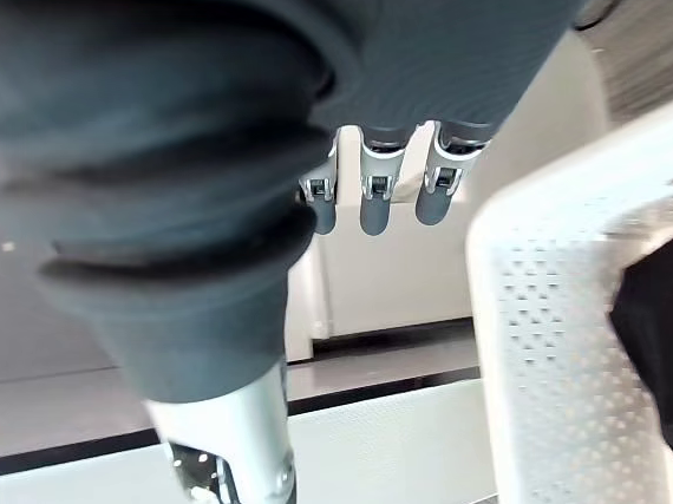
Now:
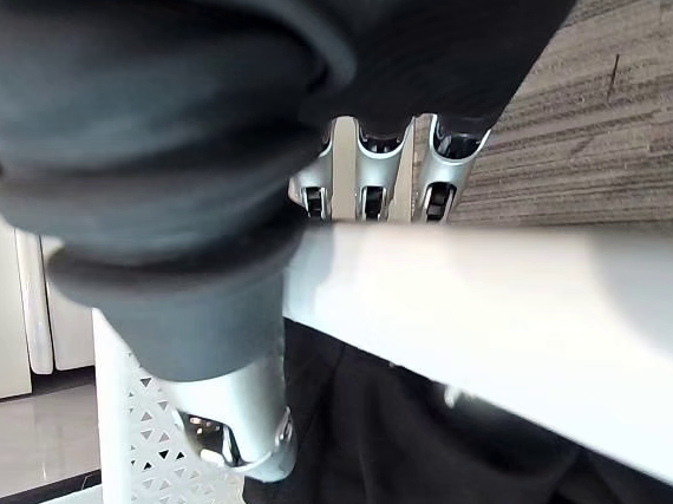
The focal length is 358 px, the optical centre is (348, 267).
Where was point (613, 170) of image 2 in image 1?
out of view
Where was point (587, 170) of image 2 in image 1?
out of view
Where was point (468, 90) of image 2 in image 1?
on the gripper
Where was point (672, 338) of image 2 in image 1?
out of view
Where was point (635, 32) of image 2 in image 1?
out of view
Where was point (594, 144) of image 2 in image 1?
out of view
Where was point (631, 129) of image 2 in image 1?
out of view
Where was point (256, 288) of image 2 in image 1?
on the gripper
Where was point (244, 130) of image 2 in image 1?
on the gripper
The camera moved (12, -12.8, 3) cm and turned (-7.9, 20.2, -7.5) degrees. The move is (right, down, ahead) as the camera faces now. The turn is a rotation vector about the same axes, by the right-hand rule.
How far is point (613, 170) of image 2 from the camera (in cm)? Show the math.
In image 1: out of view, so can't triangulate
Depth ≈ 46.4 cm
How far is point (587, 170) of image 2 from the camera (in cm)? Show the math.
In image 1: out of view, so can't triangulate
Depth ≈ 48.4 cm
